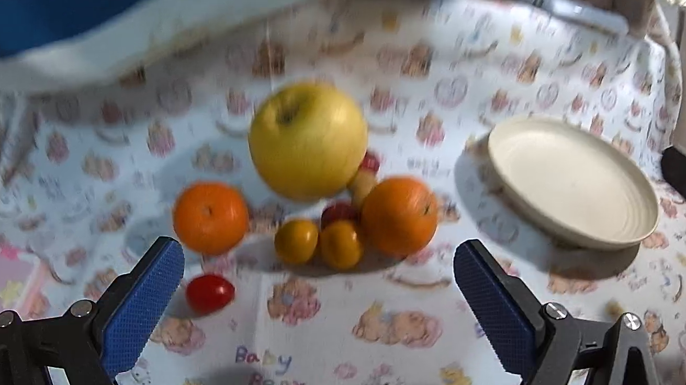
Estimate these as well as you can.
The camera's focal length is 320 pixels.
Would the gripper need to open less wide for the yellow apple than for the red cherry tomato near (209, 293)? no
Would a small pan to the left move the empty cream plate near (575, 182) closer to the edge of the picture? yes
Scanning the photo from top to bottom, which of the yellow apple or the red cherry tomato near (209, 293) would you reach first? the yellow apple
Would the empty cream plate near (575, 182) be on the left or right hand side of a person looking over the camera's shoulder? right
If you cut the photo in half but wanted to keep the red cherry tomato near (209, 293), which half would you throw away, left or right? right
With only a small cloth at hand, which would be harder to cover completely, the red cherry tomato near (209, 293) or the yellow apple? the yellow apple
